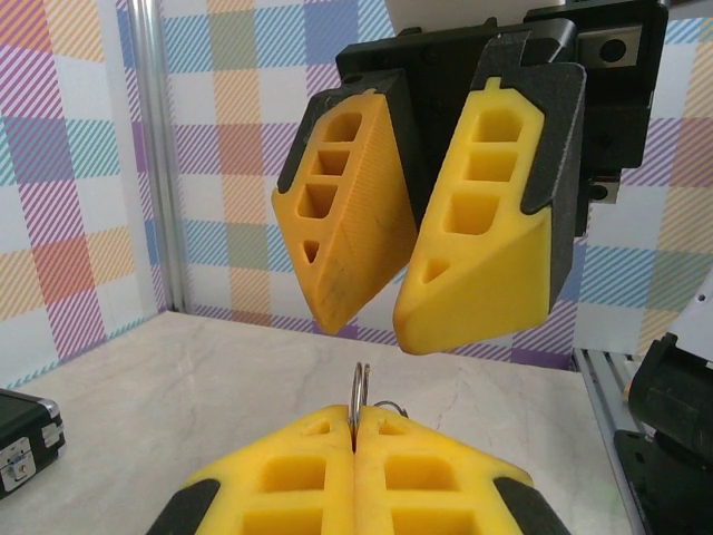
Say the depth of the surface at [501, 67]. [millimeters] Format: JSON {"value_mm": 106}
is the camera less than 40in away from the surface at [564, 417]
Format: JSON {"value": true}
